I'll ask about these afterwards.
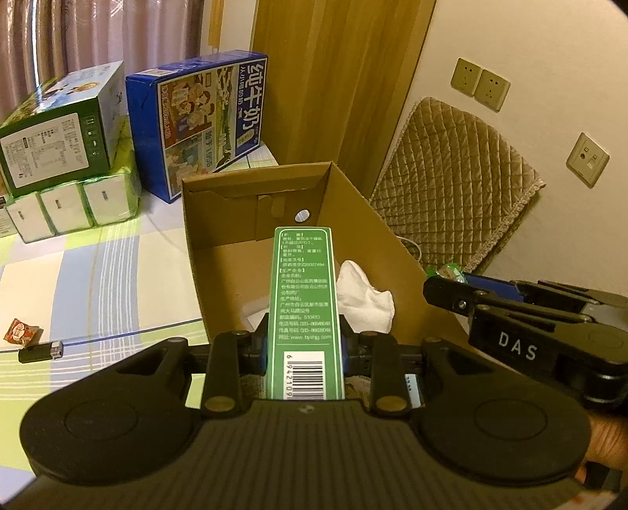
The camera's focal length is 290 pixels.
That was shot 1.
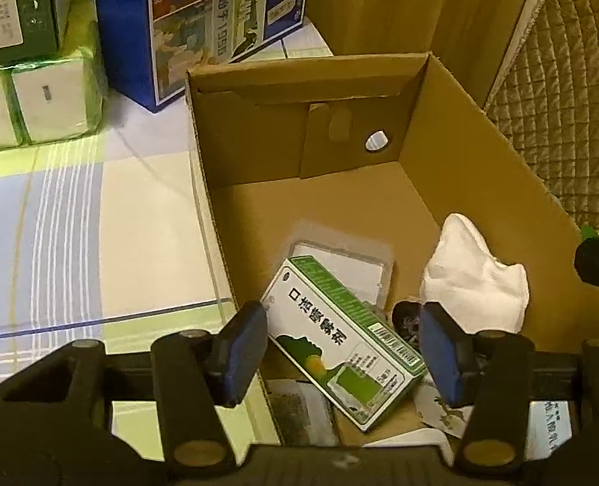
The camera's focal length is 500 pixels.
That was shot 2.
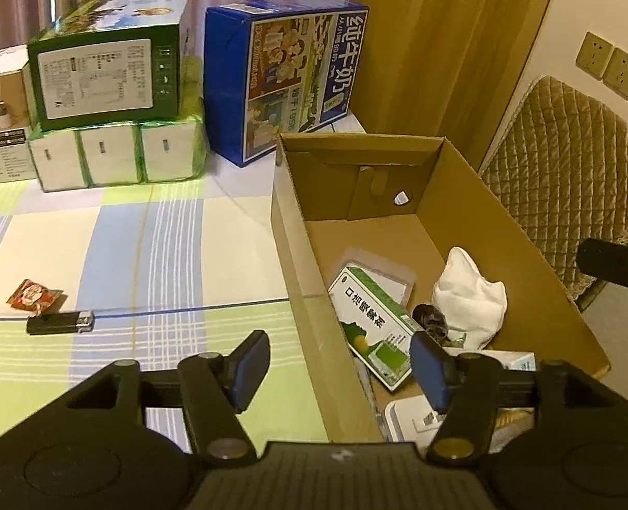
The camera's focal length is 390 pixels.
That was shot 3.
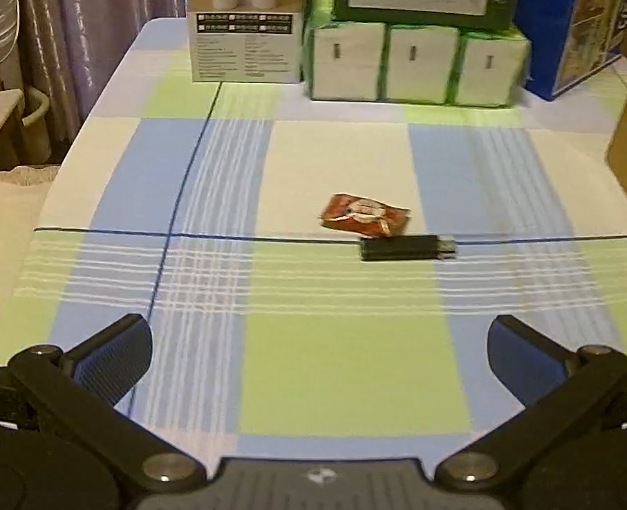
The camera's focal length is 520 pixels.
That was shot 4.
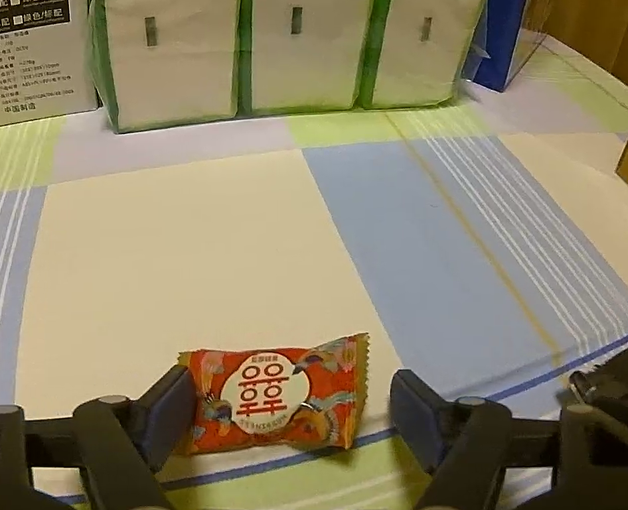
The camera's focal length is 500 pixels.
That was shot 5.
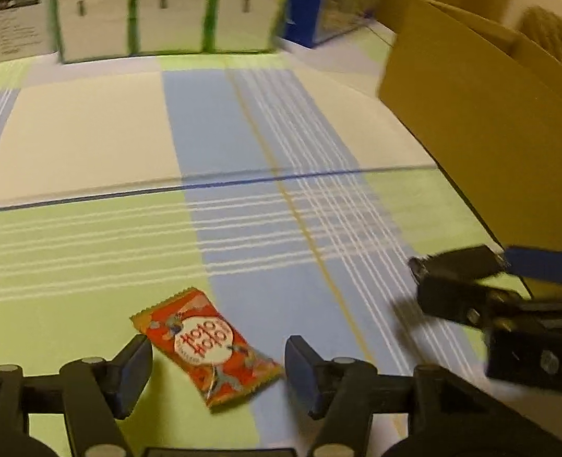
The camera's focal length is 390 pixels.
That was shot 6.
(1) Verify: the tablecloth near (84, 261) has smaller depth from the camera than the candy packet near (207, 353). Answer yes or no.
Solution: No
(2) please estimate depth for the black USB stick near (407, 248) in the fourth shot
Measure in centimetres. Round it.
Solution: 42 centimeters
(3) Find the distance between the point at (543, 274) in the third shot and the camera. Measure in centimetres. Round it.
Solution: 31 centimeters
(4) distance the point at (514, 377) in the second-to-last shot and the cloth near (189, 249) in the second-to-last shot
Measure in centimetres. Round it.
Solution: 15 centimeters
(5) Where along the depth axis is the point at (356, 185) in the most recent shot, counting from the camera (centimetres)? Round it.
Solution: 30 centimeters
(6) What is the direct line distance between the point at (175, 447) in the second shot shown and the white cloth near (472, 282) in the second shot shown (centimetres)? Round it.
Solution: 30 centimeters
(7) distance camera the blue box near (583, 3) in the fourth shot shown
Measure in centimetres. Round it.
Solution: 51 centimeters
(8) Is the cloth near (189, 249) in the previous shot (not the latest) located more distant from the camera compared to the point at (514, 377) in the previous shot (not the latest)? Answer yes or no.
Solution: Yes
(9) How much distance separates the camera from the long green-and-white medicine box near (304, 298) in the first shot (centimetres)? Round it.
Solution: 12 centimeters
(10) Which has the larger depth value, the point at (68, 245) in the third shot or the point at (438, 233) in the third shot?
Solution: The point at (438, 233) in the third shot
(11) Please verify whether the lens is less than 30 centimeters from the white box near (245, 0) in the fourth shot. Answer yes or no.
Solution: No
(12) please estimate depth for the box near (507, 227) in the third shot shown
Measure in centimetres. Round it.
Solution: 36 centimeters
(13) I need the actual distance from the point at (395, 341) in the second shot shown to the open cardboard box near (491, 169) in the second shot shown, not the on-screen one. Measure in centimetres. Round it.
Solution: 15 centimeters
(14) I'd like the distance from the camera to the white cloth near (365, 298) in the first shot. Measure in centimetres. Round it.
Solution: 34 centimeters
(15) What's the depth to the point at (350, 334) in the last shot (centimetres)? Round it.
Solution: 21 centimeters
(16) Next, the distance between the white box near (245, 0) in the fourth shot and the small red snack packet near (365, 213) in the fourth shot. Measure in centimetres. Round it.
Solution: 28 centimeters
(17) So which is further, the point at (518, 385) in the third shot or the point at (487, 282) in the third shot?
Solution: The point at (487, 282) in the third shot
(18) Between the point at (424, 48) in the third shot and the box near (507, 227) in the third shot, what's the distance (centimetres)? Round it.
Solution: 52 centimeters
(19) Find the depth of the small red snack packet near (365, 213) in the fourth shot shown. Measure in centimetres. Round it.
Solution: 43 centimeters
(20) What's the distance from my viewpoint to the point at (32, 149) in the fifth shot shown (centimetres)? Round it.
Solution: 26 centimeters
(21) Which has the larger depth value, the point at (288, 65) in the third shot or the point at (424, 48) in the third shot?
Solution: The point at (424, 48) in the third shot
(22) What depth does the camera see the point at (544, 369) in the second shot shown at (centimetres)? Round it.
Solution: 9 centimeters
